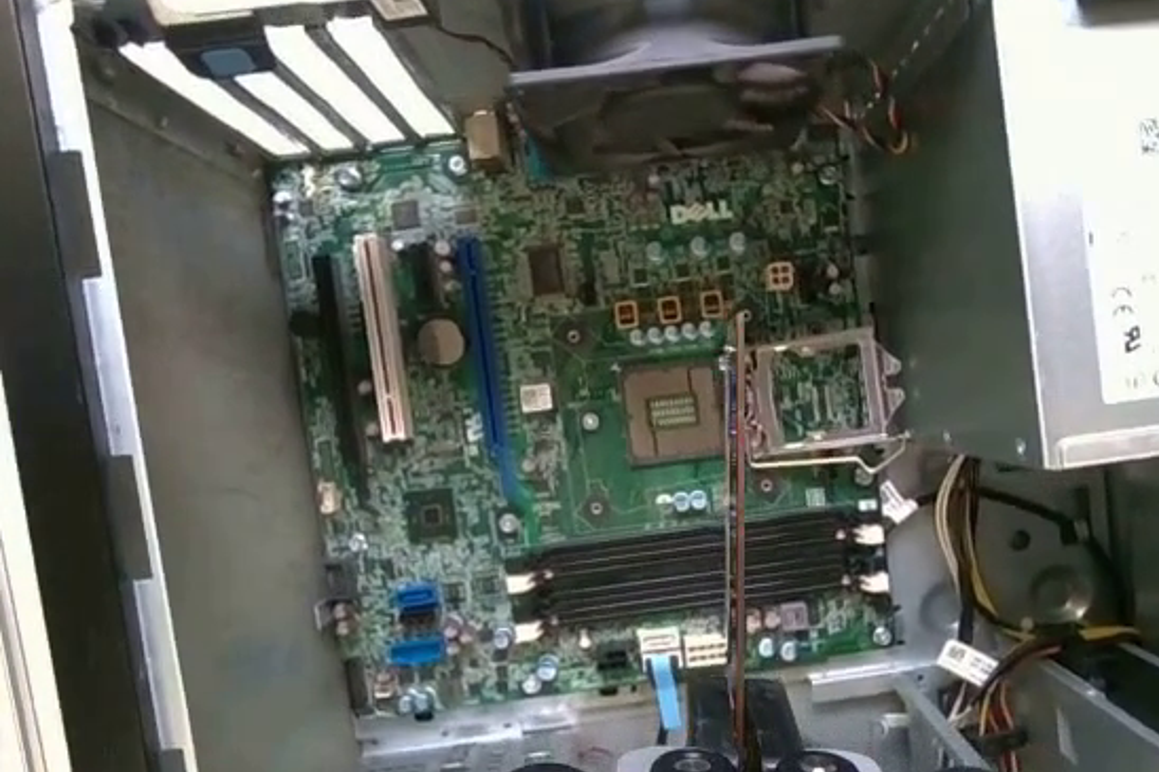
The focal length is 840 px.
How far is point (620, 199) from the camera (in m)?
0.359
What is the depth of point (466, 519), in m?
0.365
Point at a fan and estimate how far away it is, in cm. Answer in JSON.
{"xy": [665, 62], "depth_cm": 21.7}
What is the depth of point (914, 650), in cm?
38.4
